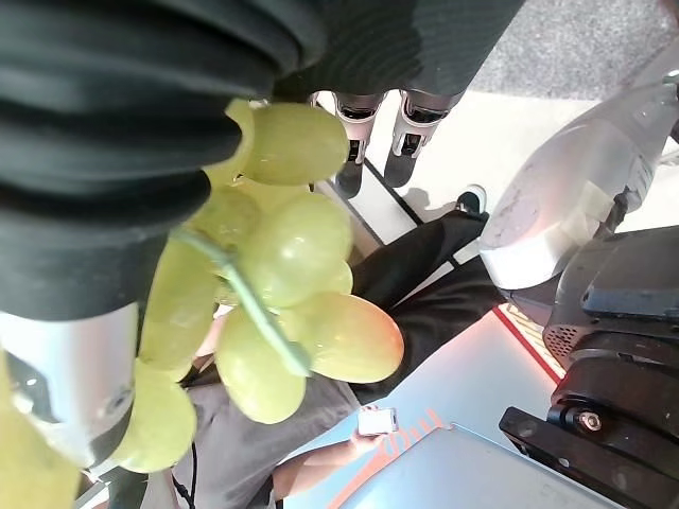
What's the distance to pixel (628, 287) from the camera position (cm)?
13.0 centimetres.
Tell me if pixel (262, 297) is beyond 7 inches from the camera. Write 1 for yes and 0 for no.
0
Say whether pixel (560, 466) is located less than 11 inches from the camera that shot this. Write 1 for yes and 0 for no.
1
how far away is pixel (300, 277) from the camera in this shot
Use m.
0.098 metres.
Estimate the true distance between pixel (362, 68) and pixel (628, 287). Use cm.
13.0 centimetres.
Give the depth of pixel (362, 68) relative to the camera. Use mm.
96 millimetres.
